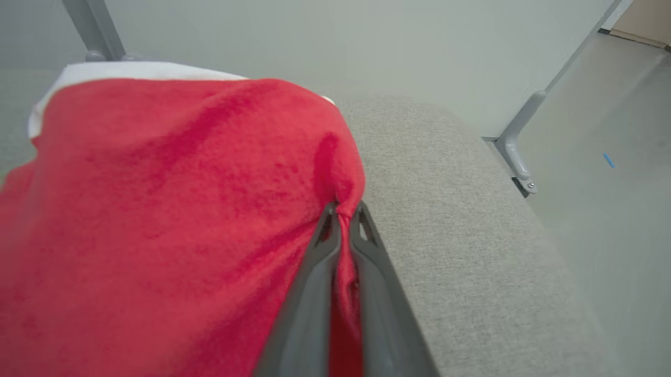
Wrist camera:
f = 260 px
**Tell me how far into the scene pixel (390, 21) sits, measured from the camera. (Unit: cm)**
47.6 centimetres.

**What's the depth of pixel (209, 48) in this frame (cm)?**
47.5 centimetres.

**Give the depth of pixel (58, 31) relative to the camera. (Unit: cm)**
42.6 centimetres.

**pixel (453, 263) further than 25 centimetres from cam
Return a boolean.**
False

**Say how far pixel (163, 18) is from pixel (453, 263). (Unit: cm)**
56.6 centimetres.

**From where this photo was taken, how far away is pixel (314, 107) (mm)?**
141 millimetres.

